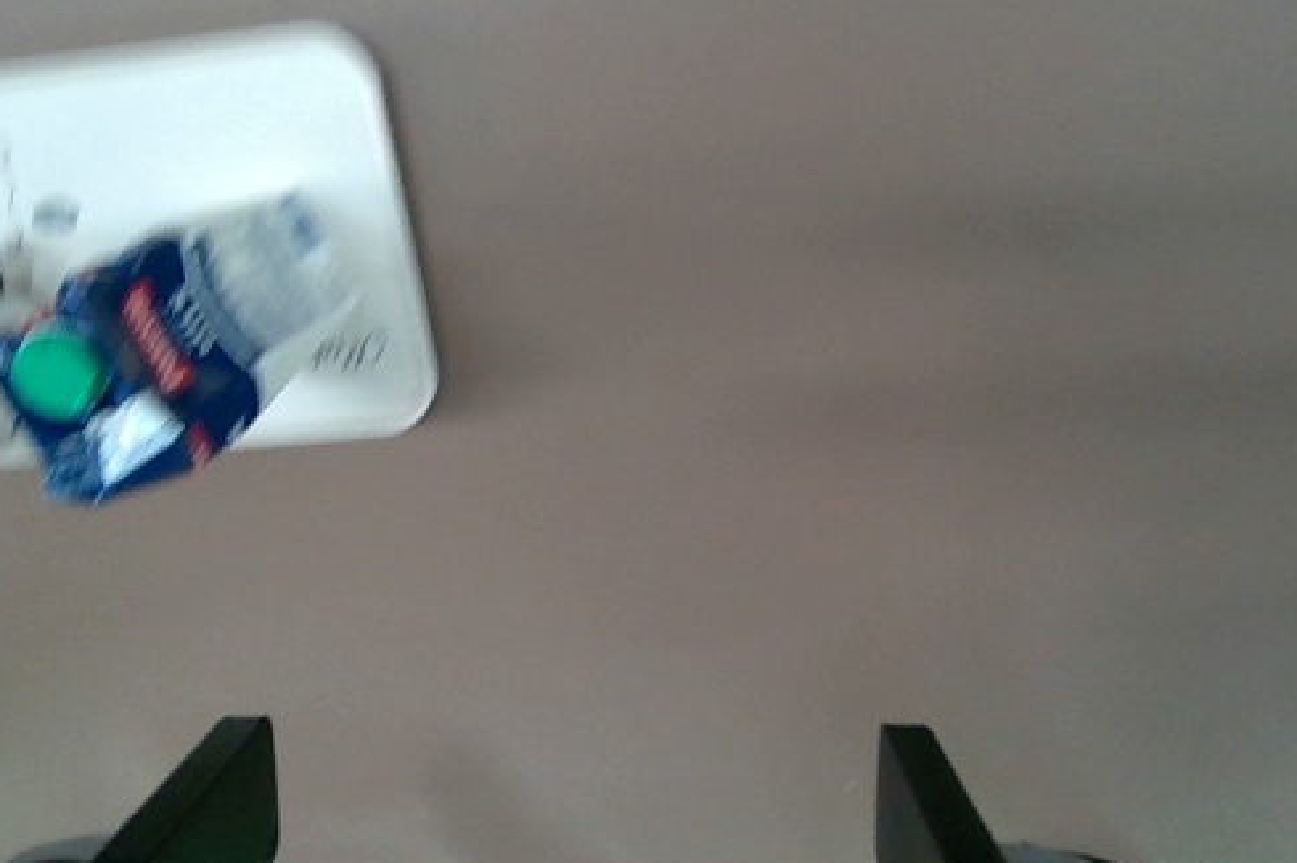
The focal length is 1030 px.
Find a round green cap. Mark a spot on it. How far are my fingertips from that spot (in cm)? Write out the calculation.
Where the fingertips would meet: pixel (587, 750), depth ≈ 16.4 cm
Round green cap: pixel (56, 374), depth ≈ 38.3 cm
Ahead = object depth - fingertip depth = 38.3 - 16.4 = 21.9 cm
Right of the fingertips ≈ -21.5 cm
Down from the fingertips ≈ -6.1 cm
Distance = sqrt(ahead^2 + right^2 + down^2) = sqrt(21.9^2 + (-21.5)^2 + (-6.1)^2) = 31.3 cm
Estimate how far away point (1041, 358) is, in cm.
54.4
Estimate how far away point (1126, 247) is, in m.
0.52
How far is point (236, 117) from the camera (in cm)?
53.6
